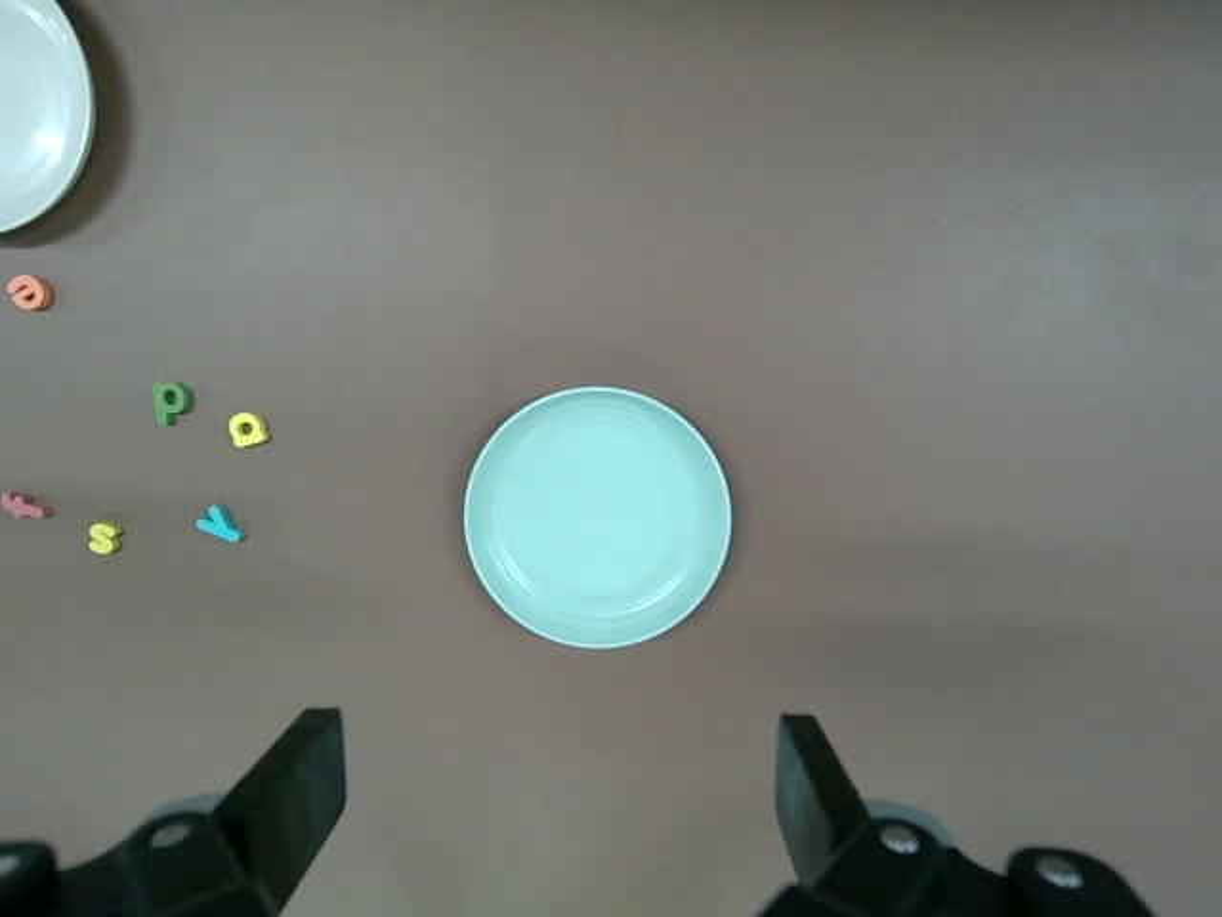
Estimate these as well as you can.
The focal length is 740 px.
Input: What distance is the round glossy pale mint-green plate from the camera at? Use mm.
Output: 566 mm
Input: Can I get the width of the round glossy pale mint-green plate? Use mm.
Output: 198 mm
